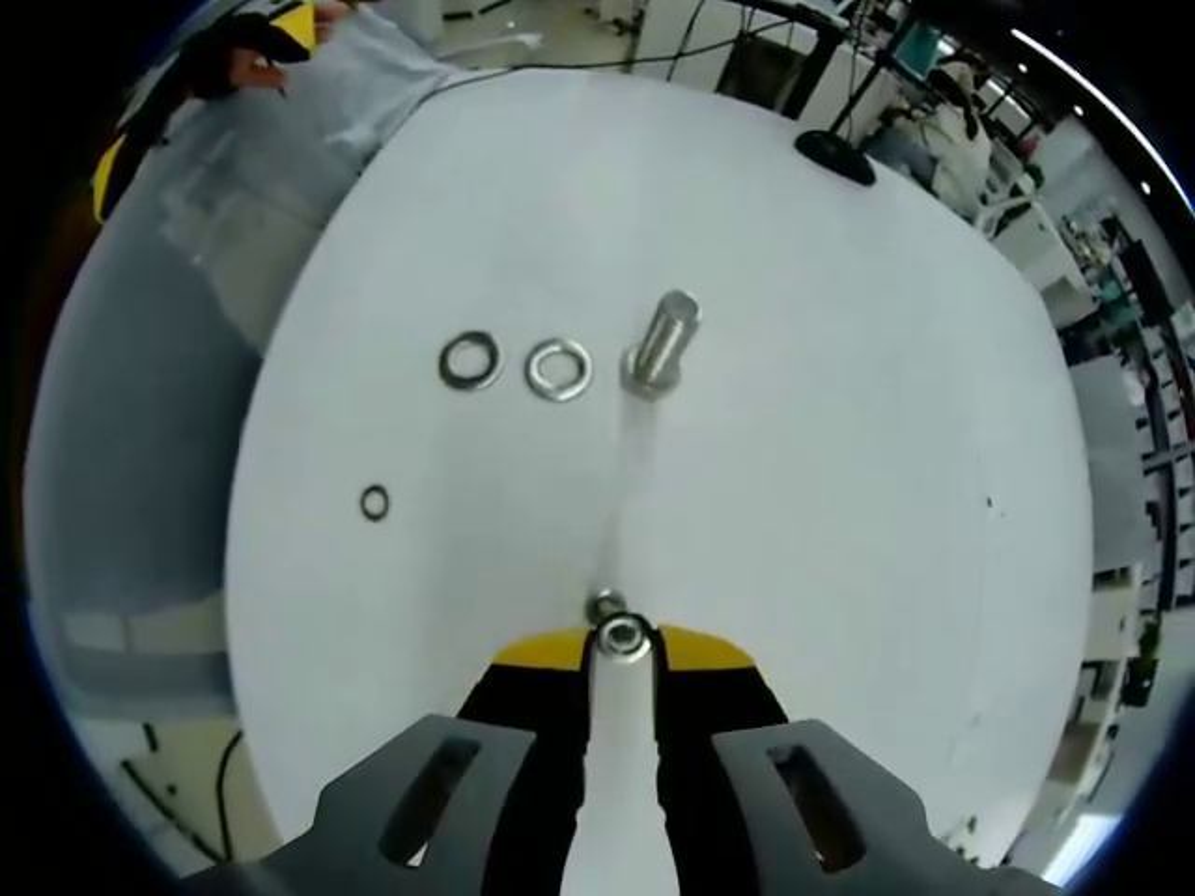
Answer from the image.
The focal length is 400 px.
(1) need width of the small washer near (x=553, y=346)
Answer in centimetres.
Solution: That'd be about 3.5 cm.
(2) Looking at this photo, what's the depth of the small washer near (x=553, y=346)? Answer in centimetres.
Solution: I'd say 20.9 cm.
